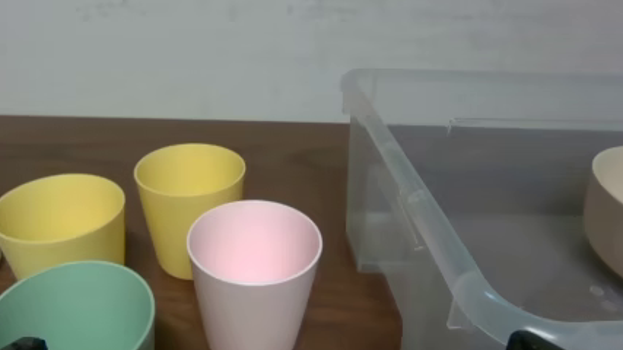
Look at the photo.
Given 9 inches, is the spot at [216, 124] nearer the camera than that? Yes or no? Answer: no
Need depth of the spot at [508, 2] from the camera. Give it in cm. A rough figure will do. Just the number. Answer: 55
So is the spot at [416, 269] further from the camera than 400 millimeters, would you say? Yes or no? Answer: no
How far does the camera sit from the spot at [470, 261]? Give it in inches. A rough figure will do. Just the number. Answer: 7
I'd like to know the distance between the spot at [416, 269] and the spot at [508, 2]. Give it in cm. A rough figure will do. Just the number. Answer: 43
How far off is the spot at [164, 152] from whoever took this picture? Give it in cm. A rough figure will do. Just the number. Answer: 35
